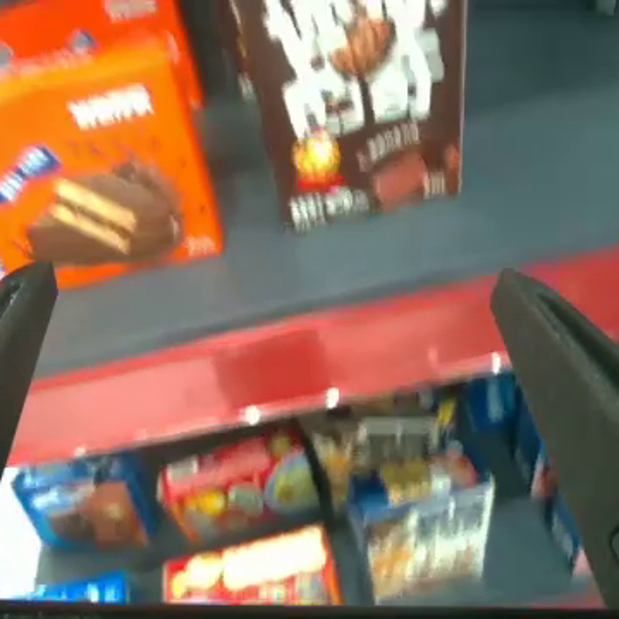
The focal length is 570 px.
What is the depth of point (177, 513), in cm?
57.1
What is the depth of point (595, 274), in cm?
23.5
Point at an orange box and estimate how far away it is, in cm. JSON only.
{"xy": [35, 165], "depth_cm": 25.1}
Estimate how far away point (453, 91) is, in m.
0.256
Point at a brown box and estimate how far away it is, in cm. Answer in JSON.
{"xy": [356, 61], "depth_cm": 24.0}
